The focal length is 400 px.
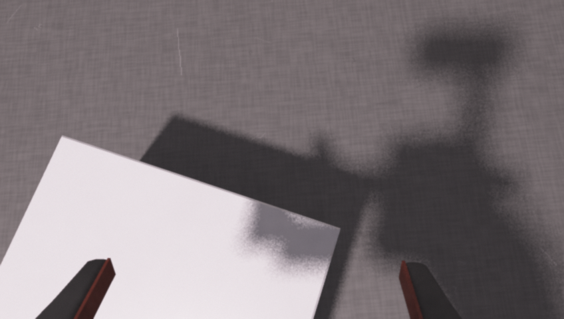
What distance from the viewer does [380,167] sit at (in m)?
0.244

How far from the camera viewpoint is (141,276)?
16.1cm

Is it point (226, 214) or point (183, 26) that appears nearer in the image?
point (226, 214)

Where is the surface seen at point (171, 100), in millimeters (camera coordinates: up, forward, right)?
(38, 261, -72)

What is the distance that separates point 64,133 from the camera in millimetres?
259

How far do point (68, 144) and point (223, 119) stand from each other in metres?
0.100

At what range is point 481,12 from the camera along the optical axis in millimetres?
264

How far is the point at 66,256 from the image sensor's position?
0.164 m

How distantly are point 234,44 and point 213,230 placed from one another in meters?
0.149

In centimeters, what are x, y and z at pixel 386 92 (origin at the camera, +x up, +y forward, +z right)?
(4.3, 25.5, 6.6)

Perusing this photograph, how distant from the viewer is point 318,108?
25.5cm

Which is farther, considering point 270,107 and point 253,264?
point 270,107

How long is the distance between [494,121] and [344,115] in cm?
9.2

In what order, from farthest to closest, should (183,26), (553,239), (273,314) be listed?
(183,26)
(553,239)
(273,314)

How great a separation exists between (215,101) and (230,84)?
15 mm

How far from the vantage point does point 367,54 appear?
0.262 metres

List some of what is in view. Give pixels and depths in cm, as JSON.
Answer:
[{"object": "box", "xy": [161, 244], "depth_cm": 16.4}]

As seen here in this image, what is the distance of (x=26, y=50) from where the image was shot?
0.902ft
